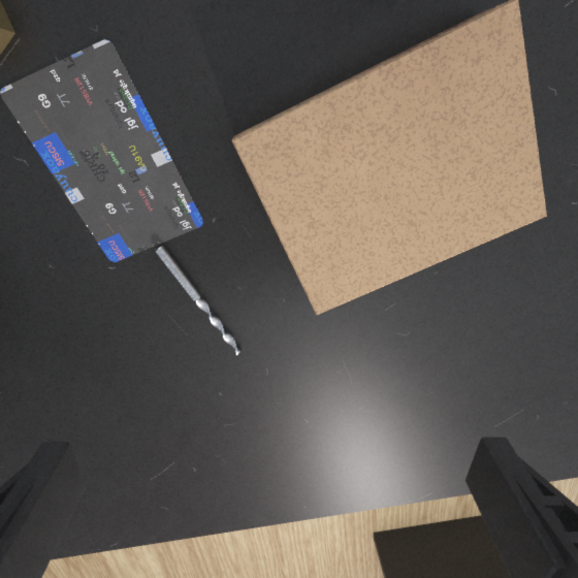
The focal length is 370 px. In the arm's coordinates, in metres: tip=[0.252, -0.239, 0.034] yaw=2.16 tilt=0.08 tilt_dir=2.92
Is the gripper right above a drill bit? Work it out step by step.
Drill bit: pixel (194, 294)
Where the gripper would land: (266, 275)
Gap right in the image ≈ -0.039 m
Gap up in the image ≈ -0.008 m
Image right, in the arm's axes = (cos(yaw), sin(yaw)) = (cos(2.16), sin(2.16)) = (-0.556, 0.831)
Image up, in the arm's axes = (-sin(yaw), cos(yaw)) = (-0.831, -0.556)
Move = gap right · image right + gap up · image up = -0.039 · (-0.556, 0.831) + (-0.008) · (-0.831, -0.556) = (0.028, -0.028) m
Goal = tip + move = (0.252, -0.239) + (0.028, -0.028) = (0.280, -0.267) m
Distance to move = √(0.028² + (-0.028)²) = 0.040 m
Lined up (within 0.02 m)? 0.040 ≥ 0.02, so no
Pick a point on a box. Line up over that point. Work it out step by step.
Box: pixel (403, 161)
Where the gripper would land: (266, 275)
Gap right in the image ≈ 0.059 m
Gap up in the image ≈ 0.063 m
Image right, in the arm's axes = (cos(yaw), sin(yaw)) = (cos(2.16), sin(2.16)) = (-0.556, 0.831)
Image up, in the arm's axes = (-sin(yaw), cos(yaw)) = (-0.831, -0.556)
Move = gap right · image right + gap up · image up = 0.059 · (-0.556, 0.831) + 0.063 · (-0.831, -0.556) = (-0.085, 0.014) m
Goal = tip + move = (0.252, -0.239) + (-0.085, 0.014) = (0.167, -0.225) m
Distance to move = √((-0.085)² + 0.014²) = 0.086 m
Lined up before the move (within 0.02 m)? 0.086 ≥ 0.02, so no
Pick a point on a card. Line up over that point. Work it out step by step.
Card: pixel (104, 151)
Where the gripper would land: (266, 275)
Gap right in the image ≈ -0.073 m
Gap up in the image ≈ 0.066 m
Image right, in the arm's axes = (cos(yaw), sin(yaw)) = (cos(2.16), sin(2.16)) = (-0.556, 0.831)
Image up, in the arm's axes = (-sin(yaw), cos(yaw)) = (-0.831, -0.556)
Move = gap right · image right + gap up · image up = -0.073 · (-0.556, 0.831) + 0.066 · (-0.831, -0.556) = (-0.014, -0.097) m
Goal = tip + move = (0.252, -0.239) + (-0.014, -0.097) = (0.238, -0.336) m
Distance to move = √((-0.014)² + (-0.097)²) = 0.098 m
Lined up before the move (within 0.02 m)? 0.098 ≥ 0.02, so no
